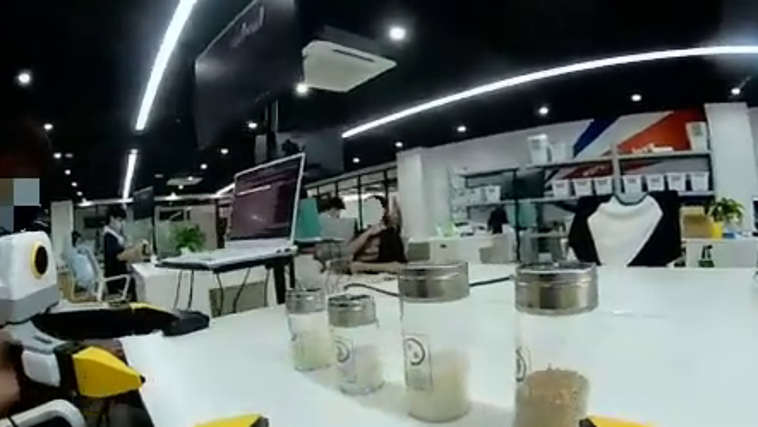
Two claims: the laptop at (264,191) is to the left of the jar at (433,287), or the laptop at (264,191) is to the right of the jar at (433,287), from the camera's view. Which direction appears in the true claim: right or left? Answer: Left
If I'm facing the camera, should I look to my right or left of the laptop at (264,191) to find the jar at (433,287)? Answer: Left
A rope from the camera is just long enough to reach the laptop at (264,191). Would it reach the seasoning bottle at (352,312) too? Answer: Yes
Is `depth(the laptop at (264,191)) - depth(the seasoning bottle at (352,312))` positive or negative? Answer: Positive
